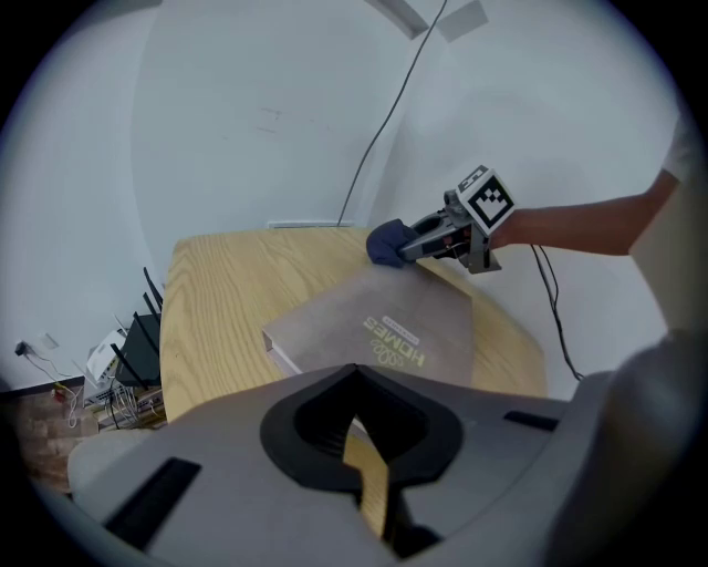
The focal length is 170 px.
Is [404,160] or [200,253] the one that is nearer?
[200,253]

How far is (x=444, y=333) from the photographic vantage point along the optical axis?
0.168 metres

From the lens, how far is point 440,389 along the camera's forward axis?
0.067 m

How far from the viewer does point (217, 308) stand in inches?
6.04

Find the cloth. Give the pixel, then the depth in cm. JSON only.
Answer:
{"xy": [387, 241], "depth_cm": 26.4}

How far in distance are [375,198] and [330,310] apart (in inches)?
20.59

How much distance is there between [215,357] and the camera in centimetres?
11.7

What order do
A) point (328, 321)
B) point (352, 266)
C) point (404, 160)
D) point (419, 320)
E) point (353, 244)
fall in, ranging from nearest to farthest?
point (328, 321), point (419, 320), point (352, 266), point (353, 244), point (404, 160)

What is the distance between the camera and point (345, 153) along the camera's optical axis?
43.5cm

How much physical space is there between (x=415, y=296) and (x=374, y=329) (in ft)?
0.292

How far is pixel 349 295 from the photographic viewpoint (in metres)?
0.179

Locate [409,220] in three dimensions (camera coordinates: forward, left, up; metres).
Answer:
(0.557, -0.200, 0.220)

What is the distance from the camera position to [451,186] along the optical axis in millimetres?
419

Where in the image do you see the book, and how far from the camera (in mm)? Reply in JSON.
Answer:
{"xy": [387, 331], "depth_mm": 154}

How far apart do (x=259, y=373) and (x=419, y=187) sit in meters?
0.620

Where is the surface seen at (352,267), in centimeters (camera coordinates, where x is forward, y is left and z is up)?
(29.7, 0.2, 2.7)

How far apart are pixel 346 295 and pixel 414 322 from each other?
0.078 metres

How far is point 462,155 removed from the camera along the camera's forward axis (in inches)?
14.29

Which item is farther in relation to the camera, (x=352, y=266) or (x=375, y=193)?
(x=375, y=193)
